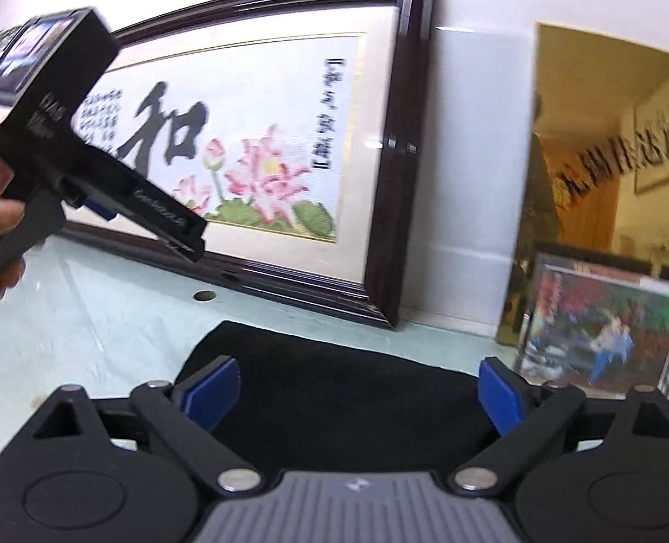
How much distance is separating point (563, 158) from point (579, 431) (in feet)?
1.408

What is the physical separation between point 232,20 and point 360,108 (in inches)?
11.75

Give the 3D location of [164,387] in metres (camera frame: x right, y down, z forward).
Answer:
(-0.042, 0.029, 0.091)

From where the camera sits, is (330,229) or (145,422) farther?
(330,229)

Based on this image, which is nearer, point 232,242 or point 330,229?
point 330,229

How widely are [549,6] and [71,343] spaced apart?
768 millimetres

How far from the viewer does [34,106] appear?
0.133m

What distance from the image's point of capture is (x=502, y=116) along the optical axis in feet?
1.504

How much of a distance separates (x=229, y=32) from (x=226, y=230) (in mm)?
333

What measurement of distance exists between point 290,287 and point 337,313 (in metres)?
0.077

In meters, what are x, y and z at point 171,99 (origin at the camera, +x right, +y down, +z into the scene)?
(-0.296, -0.306, 0.638)

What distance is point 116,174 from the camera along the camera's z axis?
18.5 centimetres

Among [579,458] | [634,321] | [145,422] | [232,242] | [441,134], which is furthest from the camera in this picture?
[232,242]

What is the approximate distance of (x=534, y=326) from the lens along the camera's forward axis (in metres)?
0.395

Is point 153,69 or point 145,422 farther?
point 153,69

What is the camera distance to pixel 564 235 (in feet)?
1.397

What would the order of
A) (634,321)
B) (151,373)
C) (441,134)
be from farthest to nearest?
1. (441,134)
2. (151,373)
3. (634,321)

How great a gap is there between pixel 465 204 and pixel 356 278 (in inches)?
7.03

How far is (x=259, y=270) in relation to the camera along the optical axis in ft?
1.930

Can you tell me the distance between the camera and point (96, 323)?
19.97 inches

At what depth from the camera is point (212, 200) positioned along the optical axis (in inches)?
24.40

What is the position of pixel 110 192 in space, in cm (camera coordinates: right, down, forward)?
(-11.8, -4.1, 18.5)

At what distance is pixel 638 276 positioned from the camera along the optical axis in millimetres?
335
